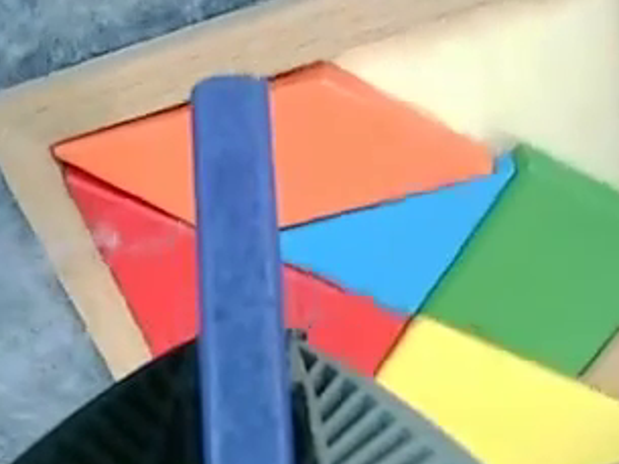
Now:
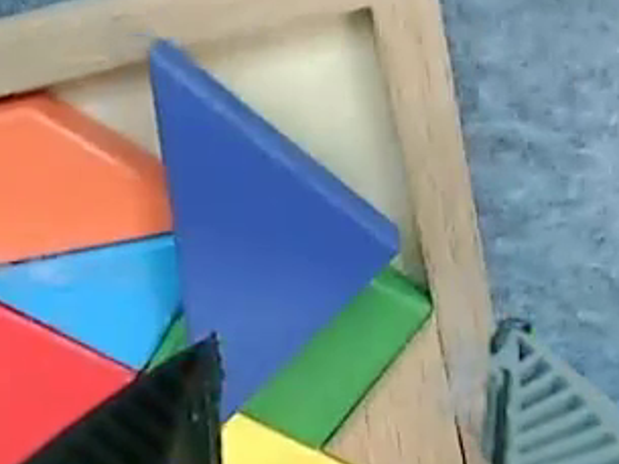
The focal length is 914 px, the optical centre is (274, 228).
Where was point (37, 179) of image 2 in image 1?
[322, 142]
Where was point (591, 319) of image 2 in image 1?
out of view
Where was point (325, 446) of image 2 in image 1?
[582, 374]
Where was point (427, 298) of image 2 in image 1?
out of view
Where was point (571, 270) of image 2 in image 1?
out of view
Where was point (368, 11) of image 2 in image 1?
out of view
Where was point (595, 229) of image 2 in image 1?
out of view
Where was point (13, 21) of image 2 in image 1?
out of view
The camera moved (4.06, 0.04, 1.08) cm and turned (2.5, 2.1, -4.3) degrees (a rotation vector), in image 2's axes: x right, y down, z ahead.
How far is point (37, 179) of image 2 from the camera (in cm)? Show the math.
In image 1: (322, 142)
Lens distortion: small
Without the rotation = (322, 142) rotated by (-2.5, -2.1, 4.3) degrees = (293, 185)
Disparity in x = 293 − 37 = 256 px
Pixels from centre = 293 − 274 = 19 px
Depth = (focal length × move right − pixels from centre × move ahead) / disparity = (914 × 4.06 − 19 × 1.08) / 256 = (3710.84 − 20.52) / 256 = 3690.32 / 256 = 14.4 cm
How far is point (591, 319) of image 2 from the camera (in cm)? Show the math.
In image 1: out of view, so can't triangulate
Depth by eye ≈ 16.3 cm
